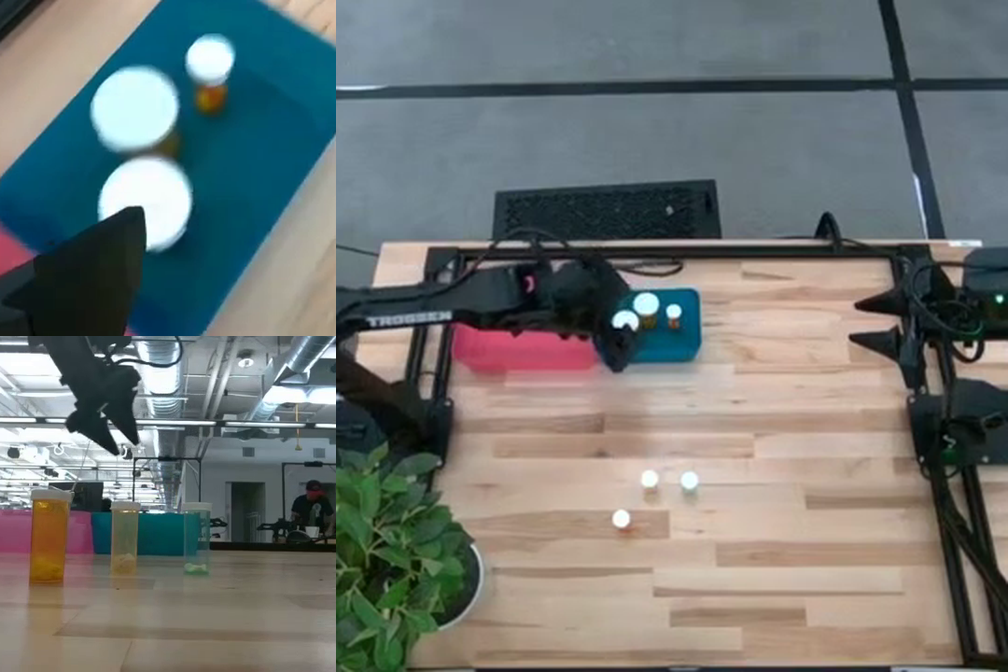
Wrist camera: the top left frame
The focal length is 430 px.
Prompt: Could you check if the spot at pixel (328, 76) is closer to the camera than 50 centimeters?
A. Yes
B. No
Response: A

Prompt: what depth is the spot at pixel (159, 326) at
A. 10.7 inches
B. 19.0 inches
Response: A

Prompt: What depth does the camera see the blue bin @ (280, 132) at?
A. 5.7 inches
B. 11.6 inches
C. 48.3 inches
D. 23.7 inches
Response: B

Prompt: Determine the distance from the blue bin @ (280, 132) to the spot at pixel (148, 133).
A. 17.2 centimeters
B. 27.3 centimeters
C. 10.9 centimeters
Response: C

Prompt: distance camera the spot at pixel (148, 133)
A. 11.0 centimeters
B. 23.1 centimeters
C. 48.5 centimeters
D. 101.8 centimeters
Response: B

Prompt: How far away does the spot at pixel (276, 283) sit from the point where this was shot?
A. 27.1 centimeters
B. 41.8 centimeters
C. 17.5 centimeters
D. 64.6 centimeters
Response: A

